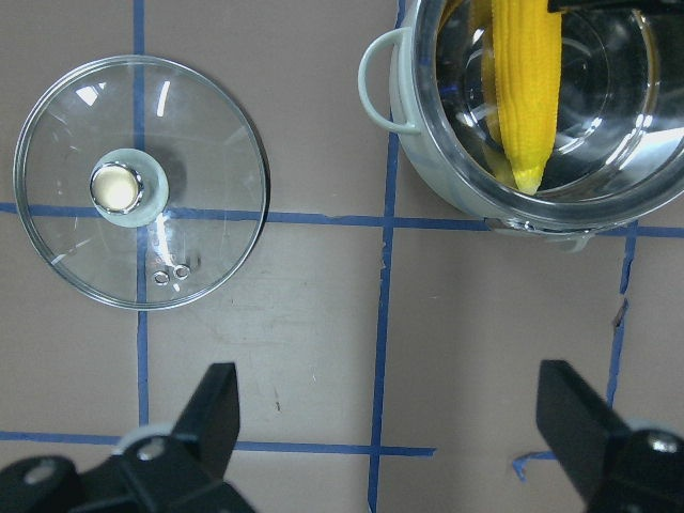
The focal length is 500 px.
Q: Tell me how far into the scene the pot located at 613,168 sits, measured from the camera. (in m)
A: Its depth is about 0.406 m.
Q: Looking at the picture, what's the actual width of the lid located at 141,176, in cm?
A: It's about 23.8 cm across.
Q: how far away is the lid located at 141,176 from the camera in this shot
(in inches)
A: 17.0 in or so.
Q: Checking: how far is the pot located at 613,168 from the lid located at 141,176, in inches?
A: About 15.6 in.
